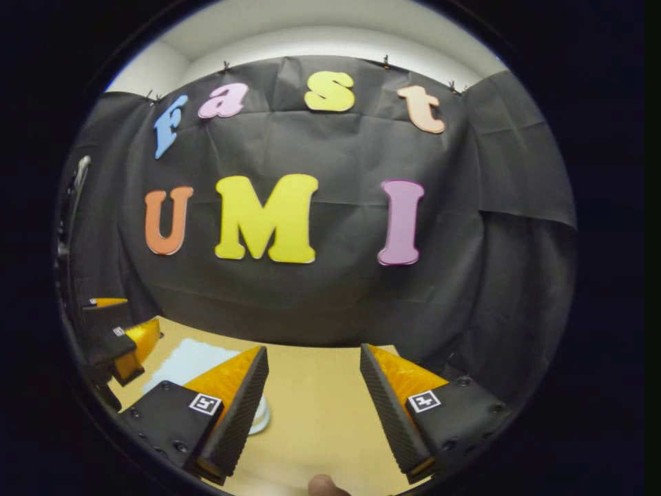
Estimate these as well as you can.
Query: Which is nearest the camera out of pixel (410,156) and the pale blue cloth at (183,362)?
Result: pale blue cloth at (183,362)
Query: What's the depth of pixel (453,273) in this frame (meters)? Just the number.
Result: 0.797
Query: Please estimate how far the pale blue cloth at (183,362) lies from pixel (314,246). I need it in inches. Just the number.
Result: 25.6
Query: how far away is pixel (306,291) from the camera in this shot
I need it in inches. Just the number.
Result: 29.3
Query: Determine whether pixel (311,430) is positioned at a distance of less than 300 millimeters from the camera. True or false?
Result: false
